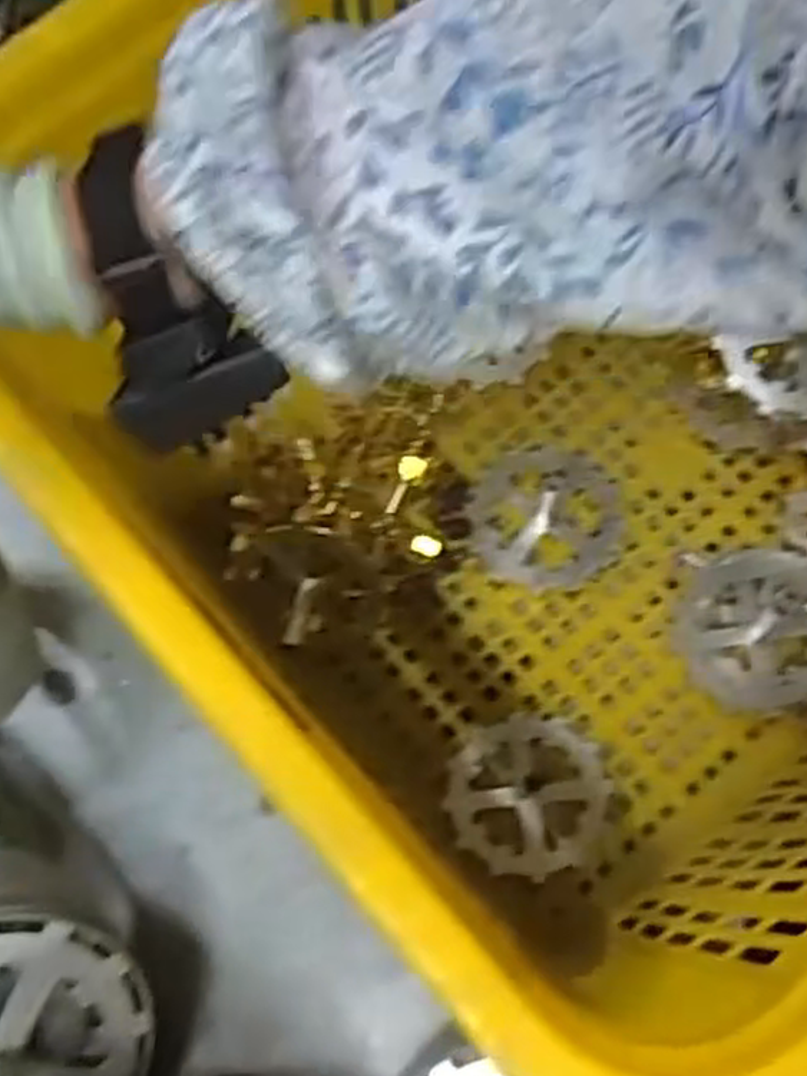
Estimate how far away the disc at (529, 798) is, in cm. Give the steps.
Endpoints: (442, 798), (616, 798)
True size ≈ 13.1 cm
Size in pixels = 616 − 442 = 174 px
Focal length ≈ 1030 px
Depth = focal length × true size ÷ size in pixels = 1030 × 13.1 ÷ 174 = 77.5 cm
